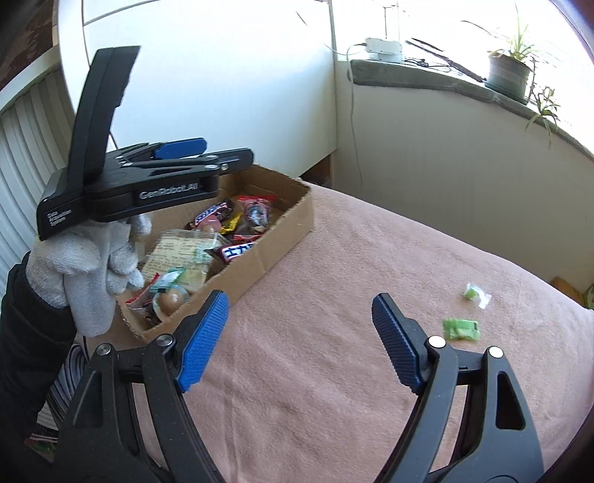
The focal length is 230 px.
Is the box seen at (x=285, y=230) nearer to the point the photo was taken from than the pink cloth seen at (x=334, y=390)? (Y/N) N
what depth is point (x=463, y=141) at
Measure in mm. 447 millimeters
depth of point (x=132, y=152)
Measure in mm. 150 millimeters
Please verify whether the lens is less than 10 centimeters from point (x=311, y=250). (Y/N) N
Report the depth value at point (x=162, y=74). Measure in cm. 24.2 centimeters
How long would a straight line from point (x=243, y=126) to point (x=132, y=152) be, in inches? 12.4 inches
